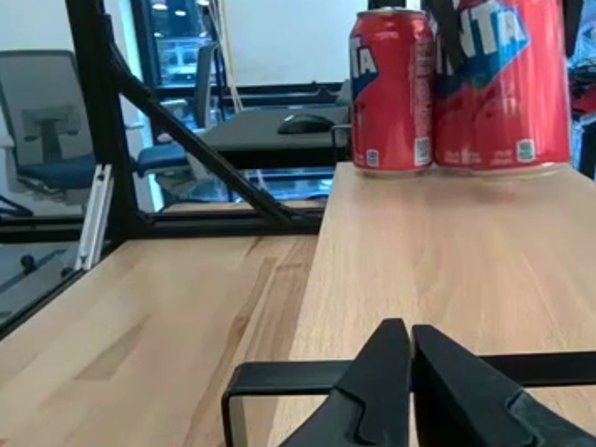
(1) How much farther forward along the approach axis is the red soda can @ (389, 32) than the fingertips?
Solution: Approx. 0.298 meters
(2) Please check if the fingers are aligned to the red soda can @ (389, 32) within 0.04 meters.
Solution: No
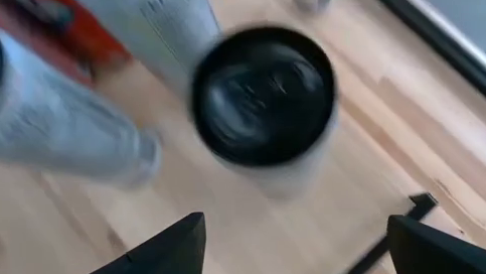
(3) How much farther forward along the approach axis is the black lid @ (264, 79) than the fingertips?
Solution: Approx. 0.027 meters
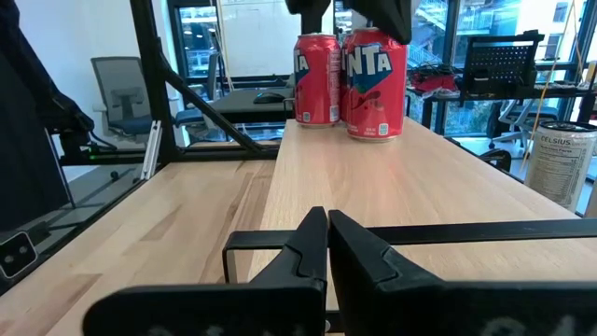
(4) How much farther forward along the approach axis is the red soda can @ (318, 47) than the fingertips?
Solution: Approx. 0.303 meters
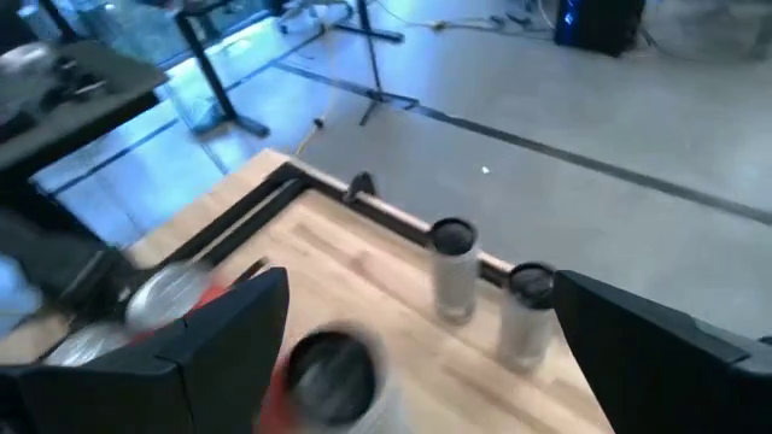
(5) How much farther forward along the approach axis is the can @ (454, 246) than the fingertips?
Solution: Approx. 0.288 meters
